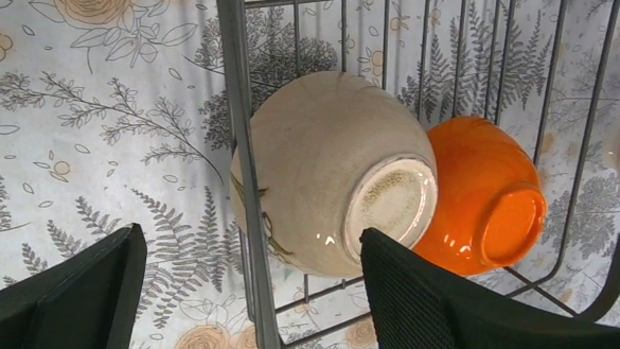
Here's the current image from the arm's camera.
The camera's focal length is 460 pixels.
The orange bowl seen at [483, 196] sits 18 centimeters from the gripper's fingertips.
